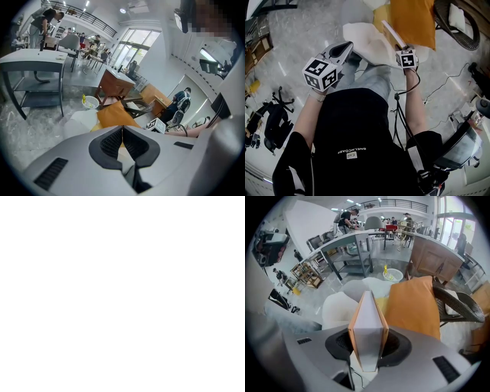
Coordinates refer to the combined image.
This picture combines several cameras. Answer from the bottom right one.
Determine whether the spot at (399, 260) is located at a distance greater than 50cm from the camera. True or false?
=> True
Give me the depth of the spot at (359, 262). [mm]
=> 1144mm
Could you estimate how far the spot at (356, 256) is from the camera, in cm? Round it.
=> 84cm
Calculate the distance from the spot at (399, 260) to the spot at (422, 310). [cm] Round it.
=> 99cm
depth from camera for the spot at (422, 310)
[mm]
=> 251mm
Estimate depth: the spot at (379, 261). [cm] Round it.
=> 103cm
